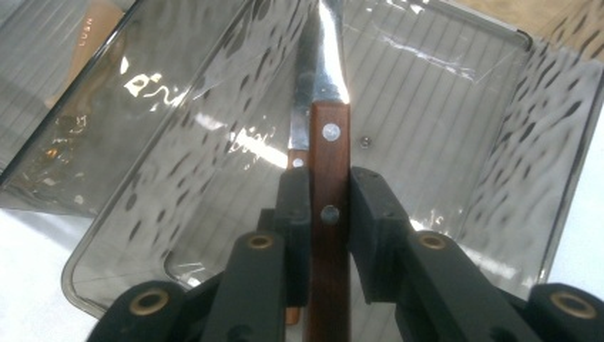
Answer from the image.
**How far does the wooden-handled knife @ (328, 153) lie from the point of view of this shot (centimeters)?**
8.8 centimeters.

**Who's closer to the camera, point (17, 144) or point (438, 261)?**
Point (438, 261).

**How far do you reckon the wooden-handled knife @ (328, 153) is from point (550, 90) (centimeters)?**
15.4 centimeters.

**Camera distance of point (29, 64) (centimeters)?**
21.3 centimeters.

